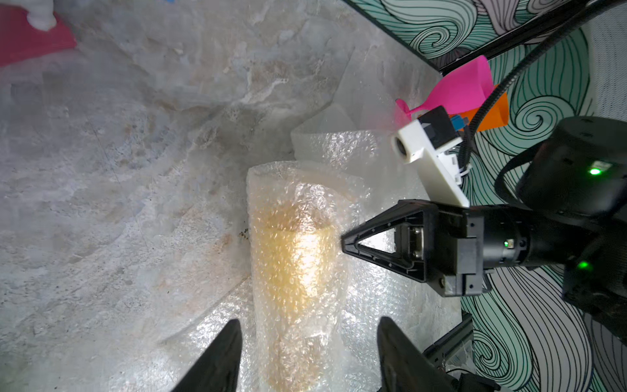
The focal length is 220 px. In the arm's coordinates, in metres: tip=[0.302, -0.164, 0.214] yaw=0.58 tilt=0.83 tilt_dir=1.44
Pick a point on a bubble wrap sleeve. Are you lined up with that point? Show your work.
Bubble wrap sleeve: pixel (294, 258)
Going straight down, the gripper lands at: (208, 264)
Error right in the picture ≈ 0.051 m
Error up in the picture ≈ 0.012 m
Picture right, in the arm's axes = (cos(yaw), sin(yaw)) = (cos(0.58), sin(0.58)) = (0.836, 0.548)
Picture up, in the arm's axes = (-sin(yaw), cos(yaw)) = (-0.548, 0.836)
Move = error right × picture right + error up × picture up = 0.051 × (0.836, 0.548) + 0.012 × (-0.548, 0.836) = (0.036, 0.038) m
New position = tip + move = (0.302, -0.164) + (0.036, 0.038) = (0.338, -0.126) m
Length of the move = √(0.036² + 0.038²) = 0.052 m
Lined up (within 0.02 m)? 0.052 ≥ 0.02, so no
